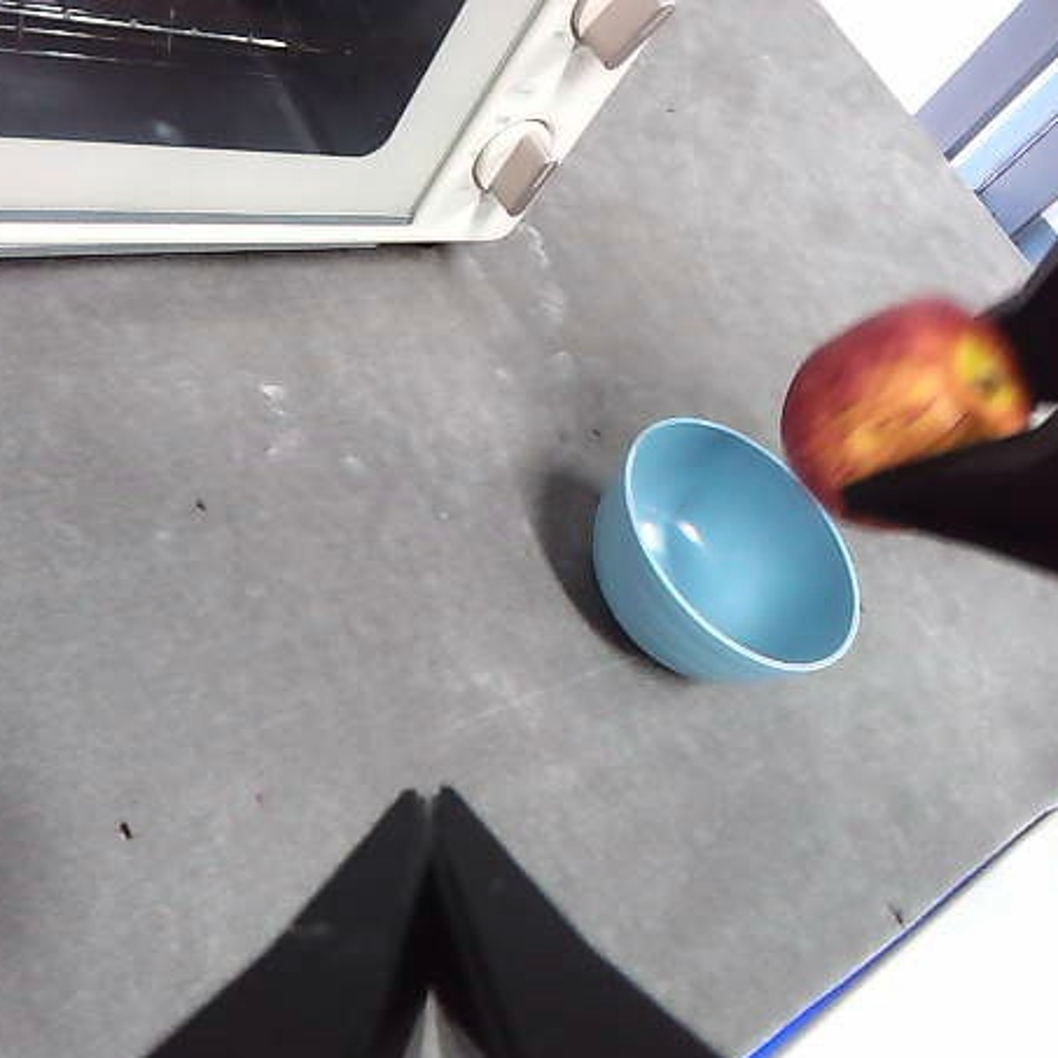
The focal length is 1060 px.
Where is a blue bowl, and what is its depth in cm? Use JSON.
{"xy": [722, 566], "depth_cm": 49.6}
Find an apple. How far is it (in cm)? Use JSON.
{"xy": [919, 384], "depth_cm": 29.6}
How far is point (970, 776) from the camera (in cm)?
52.5
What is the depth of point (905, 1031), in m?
0.421
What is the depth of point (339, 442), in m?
0.435
